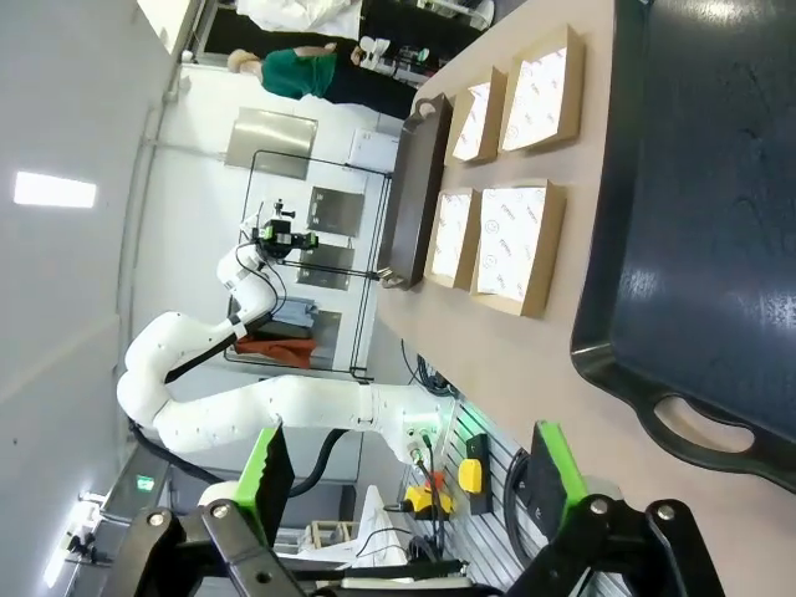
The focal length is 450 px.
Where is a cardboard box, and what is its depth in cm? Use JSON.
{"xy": [457, 220], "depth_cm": 66.6}
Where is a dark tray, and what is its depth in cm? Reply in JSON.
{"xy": [687, 311], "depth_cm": 27.7}
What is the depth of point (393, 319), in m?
0.982
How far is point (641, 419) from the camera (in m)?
0.276
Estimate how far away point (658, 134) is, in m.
0.311
